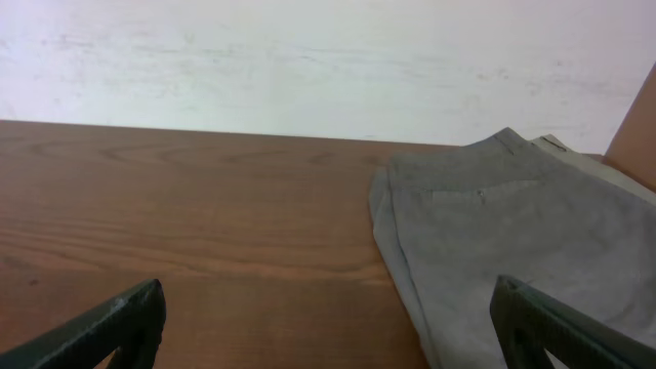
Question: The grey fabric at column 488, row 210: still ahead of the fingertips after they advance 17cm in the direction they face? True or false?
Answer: true

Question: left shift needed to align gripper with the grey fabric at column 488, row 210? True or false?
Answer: false

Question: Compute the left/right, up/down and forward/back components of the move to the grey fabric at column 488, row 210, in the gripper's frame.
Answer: right by 19.9cm, then down by 12.9cm, then forward by 28.7cm

